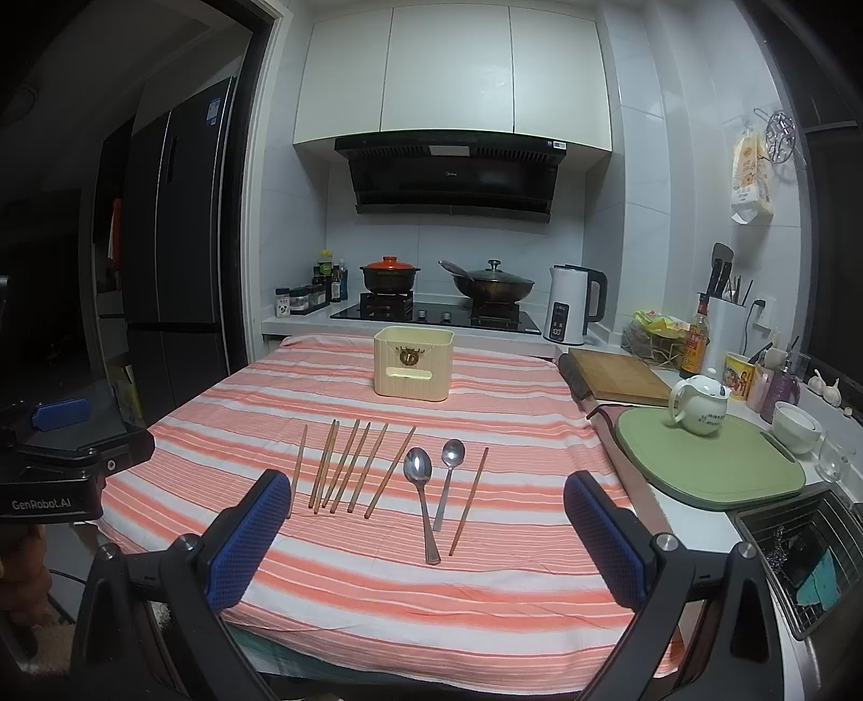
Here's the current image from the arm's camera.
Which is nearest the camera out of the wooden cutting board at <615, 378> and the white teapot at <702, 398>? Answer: The closer one is the white teapot.
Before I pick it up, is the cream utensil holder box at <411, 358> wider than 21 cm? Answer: No
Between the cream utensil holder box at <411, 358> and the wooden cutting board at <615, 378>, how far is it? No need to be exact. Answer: roughly 45 cm
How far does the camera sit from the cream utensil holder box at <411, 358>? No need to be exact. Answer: Roughly 67 cm from the viewpoint.
